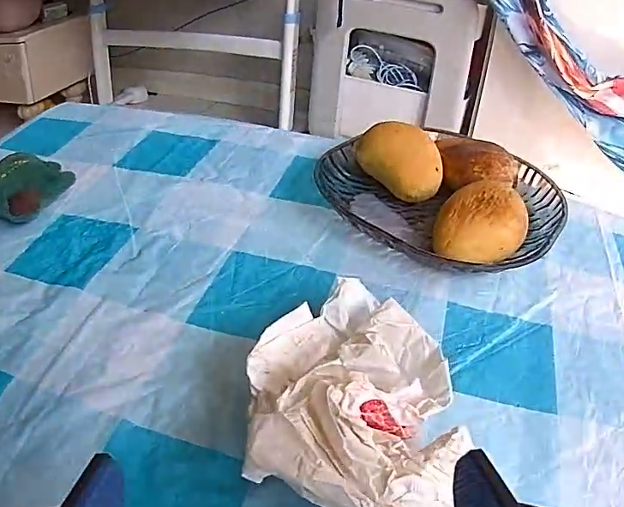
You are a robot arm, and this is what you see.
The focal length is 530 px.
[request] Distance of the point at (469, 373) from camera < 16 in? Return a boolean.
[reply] true
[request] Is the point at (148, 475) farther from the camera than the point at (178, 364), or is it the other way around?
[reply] the point at (178, 364)
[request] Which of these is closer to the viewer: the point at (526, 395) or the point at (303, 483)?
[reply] the point at (303, 483)
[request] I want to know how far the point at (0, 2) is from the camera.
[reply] 46.9 in
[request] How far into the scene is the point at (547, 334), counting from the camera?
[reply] 9.2 in
